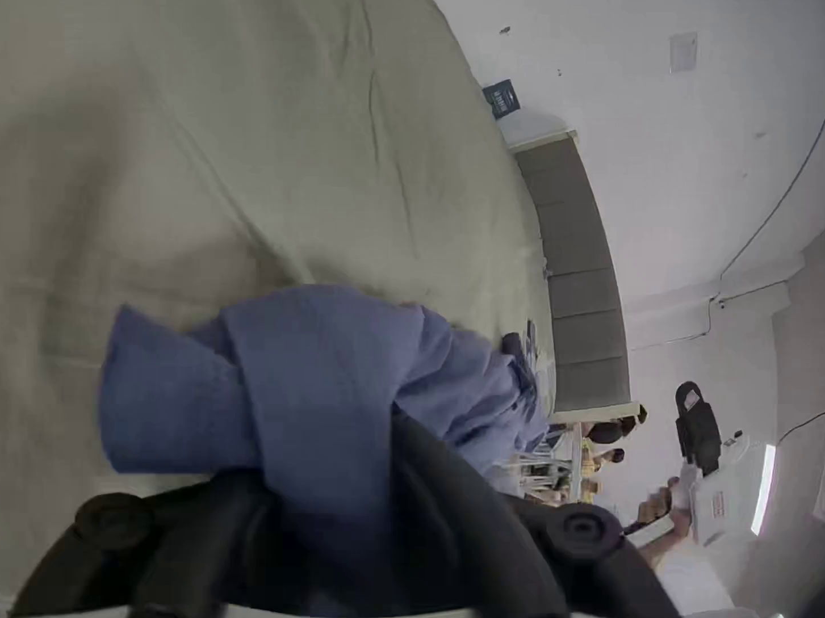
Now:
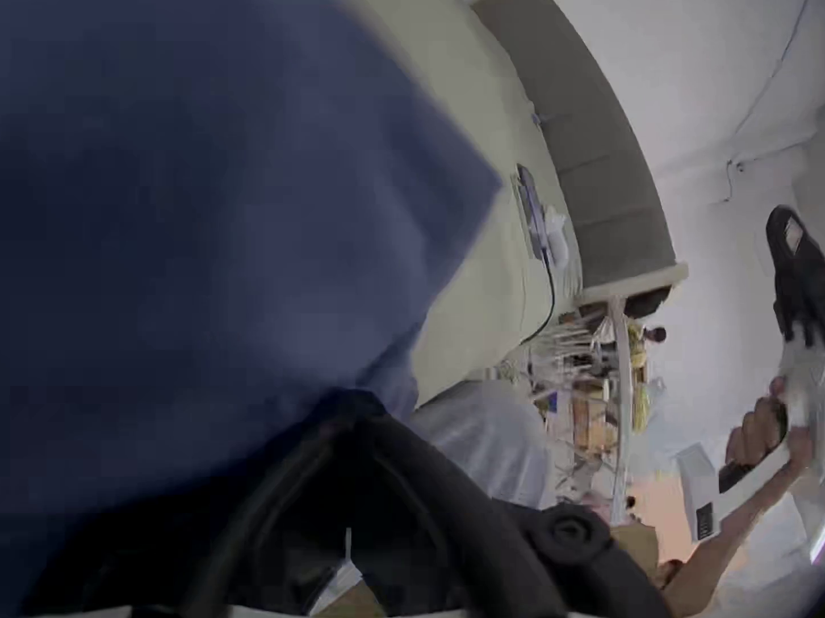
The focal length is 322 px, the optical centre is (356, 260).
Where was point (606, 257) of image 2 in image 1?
[575, 391]
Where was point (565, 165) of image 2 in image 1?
[558, 314]
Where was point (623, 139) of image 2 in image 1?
[609, 300]
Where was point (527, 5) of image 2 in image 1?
[560, 162]
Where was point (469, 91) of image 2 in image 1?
[512, 279]
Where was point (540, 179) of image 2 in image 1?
[539, 327]
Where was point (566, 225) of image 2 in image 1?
[551, 364]
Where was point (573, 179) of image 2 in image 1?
[563, 326]
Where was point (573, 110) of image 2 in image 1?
[575, 271]
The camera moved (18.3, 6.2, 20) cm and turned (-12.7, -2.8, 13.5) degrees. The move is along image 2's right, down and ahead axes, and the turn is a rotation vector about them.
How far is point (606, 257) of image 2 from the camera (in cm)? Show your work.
In image 1: (575, 391)
Lens distortion: too large to triangulate
Estimated depth ~ 68.2 cm
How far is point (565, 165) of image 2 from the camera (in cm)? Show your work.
In image 1: (558, 314)
Lens distortion: too large to triangulate
Estimated depth ~ 74.9 cm
